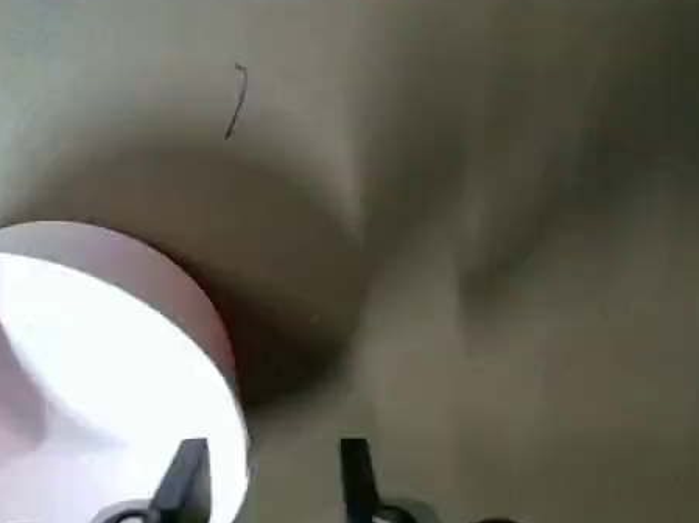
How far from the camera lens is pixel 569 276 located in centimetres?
19.5

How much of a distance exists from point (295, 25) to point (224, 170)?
45mm

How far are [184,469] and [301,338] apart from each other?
78 millimetres

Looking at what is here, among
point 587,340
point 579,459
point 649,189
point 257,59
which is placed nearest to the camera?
point 257,59

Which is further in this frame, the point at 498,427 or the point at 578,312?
the point at 498,427

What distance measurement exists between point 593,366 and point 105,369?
166 mm

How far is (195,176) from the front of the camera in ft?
0.57

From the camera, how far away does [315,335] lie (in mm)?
202

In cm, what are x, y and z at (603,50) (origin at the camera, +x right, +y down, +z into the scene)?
(6.8, -5.7, 16.4)

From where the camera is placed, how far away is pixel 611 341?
0.678ft

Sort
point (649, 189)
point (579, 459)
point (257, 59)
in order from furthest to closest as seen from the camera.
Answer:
point (579, 459) → point (649, 189) → point (257, 59)

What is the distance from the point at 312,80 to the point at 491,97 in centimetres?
5.0

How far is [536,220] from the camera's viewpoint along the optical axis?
186 mm

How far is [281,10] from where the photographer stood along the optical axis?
15.5cm

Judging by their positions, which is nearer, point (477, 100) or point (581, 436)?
point (477, 100)

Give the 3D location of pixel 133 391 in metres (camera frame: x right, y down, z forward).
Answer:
(-0.074, 0.044, 0.202)

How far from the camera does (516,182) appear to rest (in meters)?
0.18

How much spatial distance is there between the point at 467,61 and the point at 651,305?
0.10 m

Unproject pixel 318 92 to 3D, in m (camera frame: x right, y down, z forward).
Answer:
(-0.009, -0.047, 0.165)

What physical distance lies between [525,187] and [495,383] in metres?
0.07

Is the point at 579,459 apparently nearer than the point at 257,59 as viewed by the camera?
No

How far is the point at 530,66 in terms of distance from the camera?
0.17 m

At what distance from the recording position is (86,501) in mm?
201
